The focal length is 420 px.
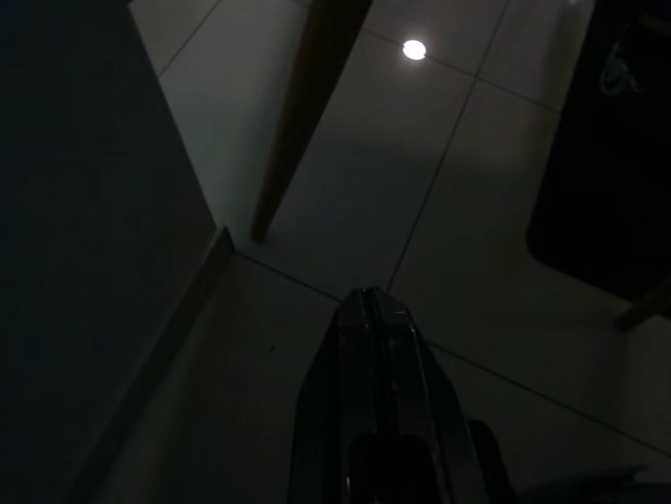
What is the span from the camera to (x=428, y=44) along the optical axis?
36.32 inches

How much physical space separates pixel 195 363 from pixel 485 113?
75.0 cm

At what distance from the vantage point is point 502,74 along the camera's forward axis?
915 millimetres

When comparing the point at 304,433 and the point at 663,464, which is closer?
the point at 304,433

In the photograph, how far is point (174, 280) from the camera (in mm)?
549

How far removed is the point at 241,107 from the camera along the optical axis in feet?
2.701

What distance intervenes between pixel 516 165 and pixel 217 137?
0.601 m

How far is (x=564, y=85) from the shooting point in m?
0.921

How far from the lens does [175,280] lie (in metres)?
0.552

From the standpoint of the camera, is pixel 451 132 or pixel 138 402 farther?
pixel 451 132

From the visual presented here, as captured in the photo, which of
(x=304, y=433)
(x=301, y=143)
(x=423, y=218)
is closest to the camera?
(x=304, y=433)

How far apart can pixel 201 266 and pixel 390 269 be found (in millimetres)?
324

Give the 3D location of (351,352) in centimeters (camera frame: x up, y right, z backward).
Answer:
(-1.9, 0.3, -8.0)

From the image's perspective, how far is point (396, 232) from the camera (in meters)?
0.771

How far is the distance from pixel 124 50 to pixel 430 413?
0.329 metres

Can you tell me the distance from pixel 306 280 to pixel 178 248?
0.804ft

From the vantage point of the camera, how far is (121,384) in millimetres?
518

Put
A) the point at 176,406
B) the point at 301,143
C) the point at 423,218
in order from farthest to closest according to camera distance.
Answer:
the point at 423,218 → the point at 176,406 → the point at 301,143

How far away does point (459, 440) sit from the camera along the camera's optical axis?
68 millimetres

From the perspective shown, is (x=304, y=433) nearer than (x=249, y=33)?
Yes

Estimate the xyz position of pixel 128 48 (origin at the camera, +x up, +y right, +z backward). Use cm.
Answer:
(14.8, -15.2, -29.8)

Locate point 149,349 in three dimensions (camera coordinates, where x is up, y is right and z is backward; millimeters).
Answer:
(-132, -254, -556)

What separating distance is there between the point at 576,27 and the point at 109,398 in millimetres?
1217
